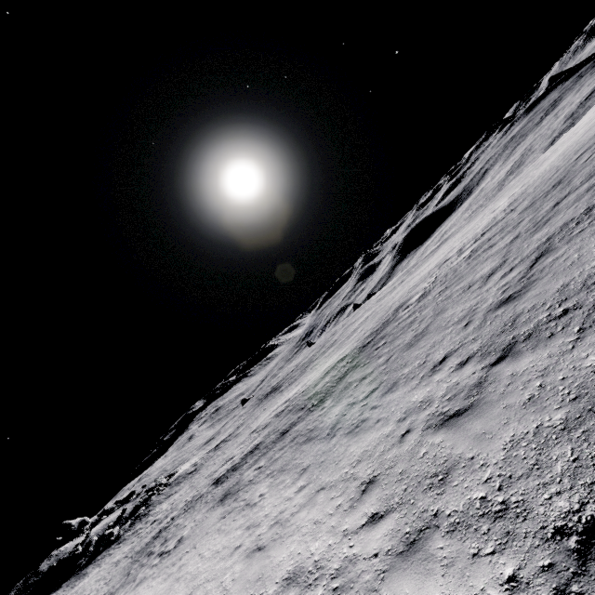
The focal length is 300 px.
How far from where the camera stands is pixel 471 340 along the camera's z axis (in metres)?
7.93

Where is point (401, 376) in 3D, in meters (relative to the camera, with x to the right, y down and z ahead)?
(3.48, 2.63, 9.98)

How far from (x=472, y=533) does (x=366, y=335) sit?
1746cm

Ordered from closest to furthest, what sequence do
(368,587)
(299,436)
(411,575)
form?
(411,575) → (368,587) → (299,436)

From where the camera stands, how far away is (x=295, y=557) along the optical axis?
600cm

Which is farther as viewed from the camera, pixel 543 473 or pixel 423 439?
pixel 423 439

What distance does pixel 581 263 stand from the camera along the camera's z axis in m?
6.59

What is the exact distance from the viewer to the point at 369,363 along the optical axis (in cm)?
1430

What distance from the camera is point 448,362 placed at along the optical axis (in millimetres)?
8062

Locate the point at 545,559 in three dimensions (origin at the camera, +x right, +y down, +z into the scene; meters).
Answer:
(2.49, 2.63, 2.99)

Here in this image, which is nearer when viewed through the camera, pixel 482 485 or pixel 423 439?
pixel 482 485

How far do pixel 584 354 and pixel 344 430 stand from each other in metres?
7.07

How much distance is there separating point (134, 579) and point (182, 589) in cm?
893

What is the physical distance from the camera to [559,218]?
9.56 meters

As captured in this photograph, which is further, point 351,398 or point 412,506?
point 351,398

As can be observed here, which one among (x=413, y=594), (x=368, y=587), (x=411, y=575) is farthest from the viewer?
(x=368, y=587)

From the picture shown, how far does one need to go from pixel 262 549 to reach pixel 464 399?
5.96 meters

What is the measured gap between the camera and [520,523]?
3.44 metres

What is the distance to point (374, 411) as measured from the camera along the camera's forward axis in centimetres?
937

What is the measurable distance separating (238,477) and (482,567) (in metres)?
15.3

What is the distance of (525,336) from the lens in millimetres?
6227

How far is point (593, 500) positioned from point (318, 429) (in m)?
10.1

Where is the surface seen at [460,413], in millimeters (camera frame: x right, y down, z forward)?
(3222, 2286, 5875)
